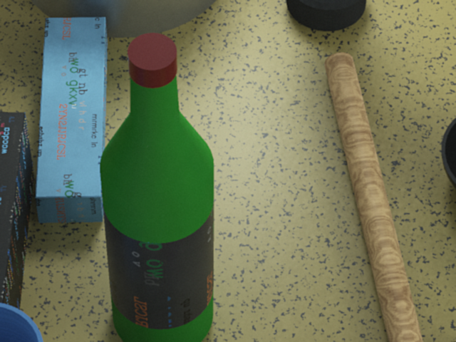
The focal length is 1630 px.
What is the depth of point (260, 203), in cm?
129.5
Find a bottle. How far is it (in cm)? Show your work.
Pixel: (158, 207)
Endpoints: (101, 187), (213, 187)
Size in pixels = 213 - 101 = 112 px
True size: about 7.4 cm
Distance from the camera = focal length * true size / size in pixels = 1630 * 7.4 / 112 = 107.7 cm
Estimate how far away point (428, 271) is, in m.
1.257
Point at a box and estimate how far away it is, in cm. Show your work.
Pixel: (72, 120)
Endpoints: (40, 119), (105, 120)
Size in pixels = sqrt((105 - 40)^2 + (120 - 119)^2) = 65 px
True size: about 5.2 cm
Distance from the camera = focal length * true size / size in pixels = 1630 * 5.2 / 65 = 130.4 cm
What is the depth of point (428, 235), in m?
1.278
